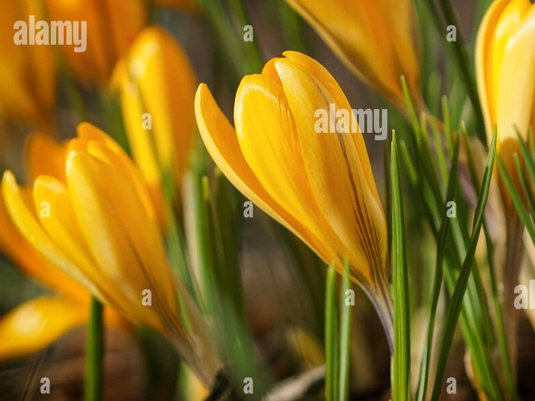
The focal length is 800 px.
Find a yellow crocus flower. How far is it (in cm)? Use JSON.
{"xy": [303, 167], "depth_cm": 12.4}
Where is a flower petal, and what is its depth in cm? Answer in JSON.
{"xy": [16, 332], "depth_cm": 17.0}
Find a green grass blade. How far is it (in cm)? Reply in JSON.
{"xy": [462, 282], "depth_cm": 12.9}
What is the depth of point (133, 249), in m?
0.137
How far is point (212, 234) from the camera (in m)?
0.147
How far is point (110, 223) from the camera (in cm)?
13.4
